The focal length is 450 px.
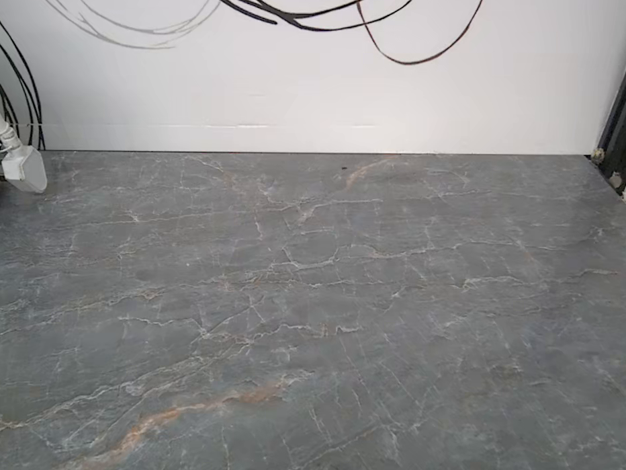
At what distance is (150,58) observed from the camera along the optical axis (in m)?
0.476

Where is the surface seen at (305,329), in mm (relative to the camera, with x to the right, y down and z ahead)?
(-4, 54, 273)

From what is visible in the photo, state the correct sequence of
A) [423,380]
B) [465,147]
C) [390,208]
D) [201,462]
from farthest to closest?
[465,147], [390,208], [423,380], [201,462]

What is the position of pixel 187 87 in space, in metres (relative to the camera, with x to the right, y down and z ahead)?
(-0.131, -0.143, 0.487)

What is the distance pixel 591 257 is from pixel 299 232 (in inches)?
8.55

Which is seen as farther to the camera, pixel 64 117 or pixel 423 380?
pixel 64 117

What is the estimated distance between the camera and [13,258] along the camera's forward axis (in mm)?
334

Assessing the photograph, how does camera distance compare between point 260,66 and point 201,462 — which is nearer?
point 201,462

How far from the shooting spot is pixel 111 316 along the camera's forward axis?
11.25 inches

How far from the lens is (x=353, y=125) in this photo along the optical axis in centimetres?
49.8

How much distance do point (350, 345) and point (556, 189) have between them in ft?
0.852

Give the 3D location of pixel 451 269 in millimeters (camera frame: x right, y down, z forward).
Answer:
(98, 23, 315)

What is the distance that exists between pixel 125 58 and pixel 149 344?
323 mm

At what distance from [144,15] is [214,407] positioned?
37.8 cm

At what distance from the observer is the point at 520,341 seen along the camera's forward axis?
26.1 centimetres

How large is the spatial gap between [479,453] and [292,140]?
0.372 metres

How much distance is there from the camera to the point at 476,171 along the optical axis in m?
0.427

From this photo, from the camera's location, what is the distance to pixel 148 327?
27.8 centimetres

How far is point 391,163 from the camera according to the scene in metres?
0.441

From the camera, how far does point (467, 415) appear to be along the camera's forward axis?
223 mm

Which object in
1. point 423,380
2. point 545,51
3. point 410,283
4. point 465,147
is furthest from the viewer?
point 465,147

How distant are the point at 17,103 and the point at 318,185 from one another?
0.345 metres

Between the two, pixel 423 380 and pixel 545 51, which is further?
pixel 545 51
